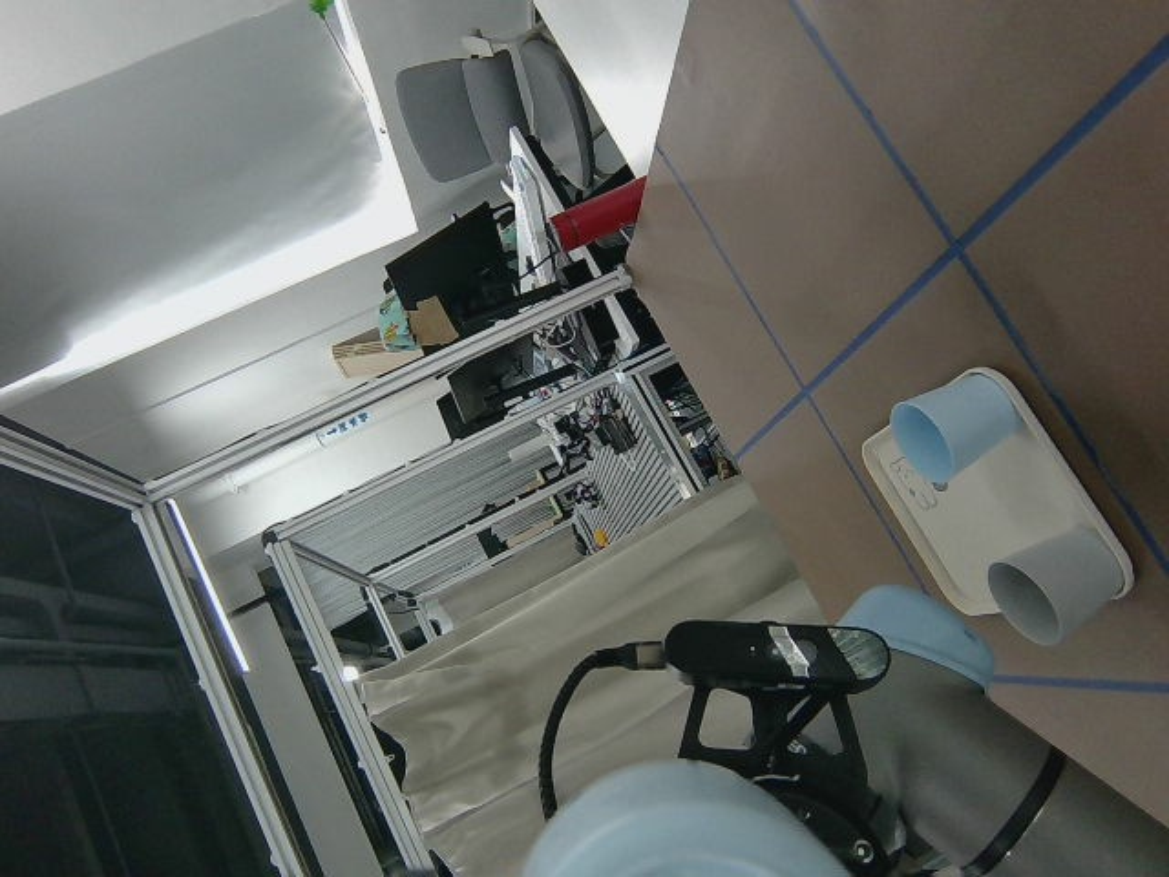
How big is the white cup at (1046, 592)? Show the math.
Actual span ≈ 9.6 cm
Edge pixels: (1004, 613), (1115, 558)
Span in the image = √((1115 - 1004)² + (613 - 558)²) = 124 px
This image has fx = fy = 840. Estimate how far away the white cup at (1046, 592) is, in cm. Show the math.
Depth = focal length · actual span / span in the image = 840 · 9.6 / 124 = 65.0 cm
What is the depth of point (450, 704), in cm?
190.9
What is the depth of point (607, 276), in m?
1.533
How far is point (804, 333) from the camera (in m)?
1.016
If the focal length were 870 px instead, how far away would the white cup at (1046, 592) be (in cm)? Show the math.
Depth = focal length · actual span / span in the image = 870 · 9.6 / 124 = 67.4 cm
